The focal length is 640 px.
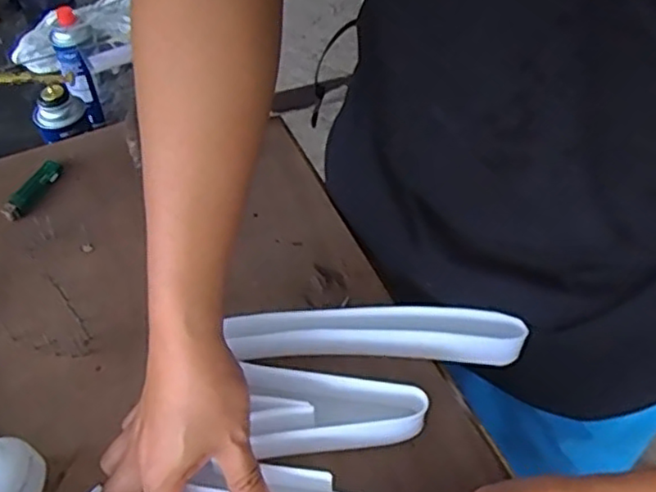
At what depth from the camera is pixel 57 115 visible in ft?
2.480

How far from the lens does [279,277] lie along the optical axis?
593mm

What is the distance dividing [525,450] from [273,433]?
22.1 centimetres

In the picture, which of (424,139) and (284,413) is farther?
(284,413)

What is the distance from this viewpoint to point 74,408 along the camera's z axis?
0.510m

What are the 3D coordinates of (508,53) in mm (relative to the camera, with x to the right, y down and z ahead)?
(79, -86, 286)

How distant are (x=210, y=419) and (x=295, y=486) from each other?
0.333 ft

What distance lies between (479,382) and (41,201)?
1.501 ft

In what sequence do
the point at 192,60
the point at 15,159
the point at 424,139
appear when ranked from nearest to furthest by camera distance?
1. the point at 192,60
2. the point at 424,139
3. the point at 15,159

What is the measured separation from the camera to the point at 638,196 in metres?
0.324

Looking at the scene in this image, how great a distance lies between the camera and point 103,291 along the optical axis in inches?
22.33

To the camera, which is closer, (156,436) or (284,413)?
(156,436)

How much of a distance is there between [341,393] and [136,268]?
0.226 metres

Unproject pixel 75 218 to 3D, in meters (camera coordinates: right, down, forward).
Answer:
(-0.256, -0.028, 0.619)

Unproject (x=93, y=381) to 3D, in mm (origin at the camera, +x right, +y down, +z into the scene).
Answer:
(-196, 112, 524)

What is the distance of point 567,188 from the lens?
341mm

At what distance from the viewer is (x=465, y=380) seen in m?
0.574

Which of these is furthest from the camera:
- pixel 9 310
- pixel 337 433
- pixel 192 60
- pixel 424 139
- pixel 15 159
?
pixel 15 159

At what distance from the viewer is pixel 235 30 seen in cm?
34.4

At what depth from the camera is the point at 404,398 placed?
18.98 inches

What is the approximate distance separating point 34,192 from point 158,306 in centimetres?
33.2

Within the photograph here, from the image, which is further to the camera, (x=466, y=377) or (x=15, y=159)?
(x=15, y=159)

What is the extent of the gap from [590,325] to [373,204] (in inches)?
7.22
